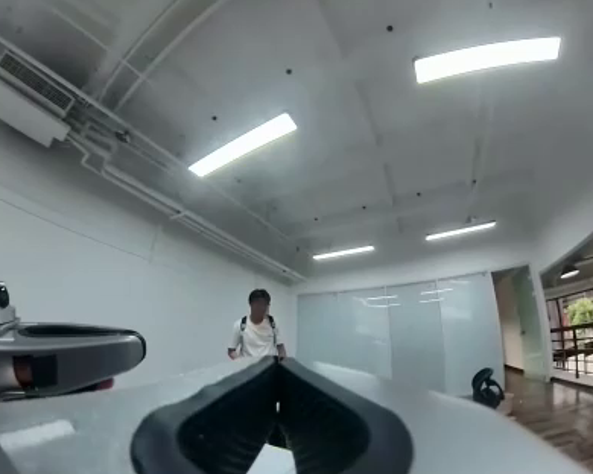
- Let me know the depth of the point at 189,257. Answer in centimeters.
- Around 293.5 cm.
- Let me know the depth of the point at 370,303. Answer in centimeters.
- Around 405.7 cm.
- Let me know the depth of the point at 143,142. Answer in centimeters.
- Around 219.2 cm.
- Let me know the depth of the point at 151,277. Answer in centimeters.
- Around 240.5 cm.
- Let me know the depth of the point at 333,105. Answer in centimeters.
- Around 219.9 cm.
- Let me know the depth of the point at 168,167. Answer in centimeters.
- Around 254.0 cm.
